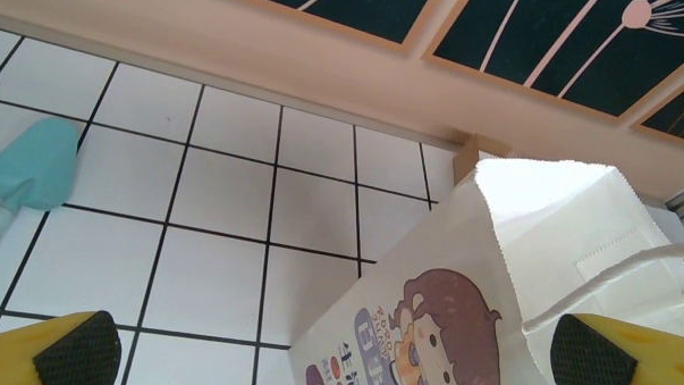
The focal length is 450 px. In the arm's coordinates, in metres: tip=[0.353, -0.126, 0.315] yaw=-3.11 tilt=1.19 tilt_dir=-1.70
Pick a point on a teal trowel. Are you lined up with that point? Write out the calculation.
Teal trowel: at (30, 174)
Spot straight below the gripper: below the image
Error right in the image ≈ -0.171 m
Error up in the image ≈ 0.219 m
Image right, in the arm's axes = (cos(yaw), sin(yaw)) = (cos(-3.11), sin(-3.11)) = (-1.000, -0.032)
Image up, in the arm's axes = (-sin(yaw), cos(yaw)) = (0.032, -1.000)
Move = error right × image right + error up × image up = -0.171 × (-1.000, -0.032) + 0.219 × (0.032, -1.000) = (0.178, -0.214) m
Target = tip + move = (0.353, -0.126) + (0.178, -0.214) = (0.531, -0.340) m
Distance to move = √(0.178² + (-0.214)²) = 0.278 m
Lined up (within 0.02 m)? 0.278 ≥ 0.02, so no
